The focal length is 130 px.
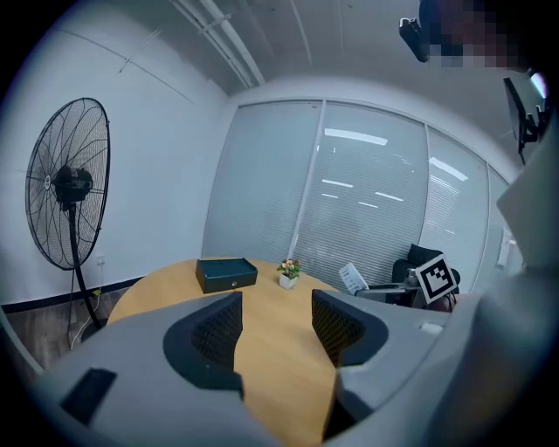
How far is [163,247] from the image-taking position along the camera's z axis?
1211 millimetres

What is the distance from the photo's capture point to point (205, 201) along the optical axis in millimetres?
1546

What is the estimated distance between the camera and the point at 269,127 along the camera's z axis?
1.284 metres

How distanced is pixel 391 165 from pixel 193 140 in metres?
2.123

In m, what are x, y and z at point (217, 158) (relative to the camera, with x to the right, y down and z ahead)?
(-0.802, -0.831, 1.489)

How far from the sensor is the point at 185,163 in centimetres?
126.5

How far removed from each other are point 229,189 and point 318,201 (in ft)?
3.218

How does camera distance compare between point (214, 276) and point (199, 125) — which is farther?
point (199, 125)

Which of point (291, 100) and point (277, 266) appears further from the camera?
point (291, 100)

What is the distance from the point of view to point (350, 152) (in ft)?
3.407

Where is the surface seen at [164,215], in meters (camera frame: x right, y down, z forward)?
(-1.259, -0.092, 1.172)

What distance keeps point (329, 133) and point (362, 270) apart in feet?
4.283

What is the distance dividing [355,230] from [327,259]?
35.1 centimetres

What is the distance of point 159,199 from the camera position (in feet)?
3.580

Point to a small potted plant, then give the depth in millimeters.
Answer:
(287, 272), 640 millimeters

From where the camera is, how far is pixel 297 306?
20.05 inches

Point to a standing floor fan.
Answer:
[67,187]

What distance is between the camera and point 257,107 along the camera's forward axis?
1338 mm

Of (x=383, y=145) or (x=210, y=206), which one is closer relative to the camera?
(x=383, y=145)

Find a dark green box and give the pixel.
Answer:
(226, 272)
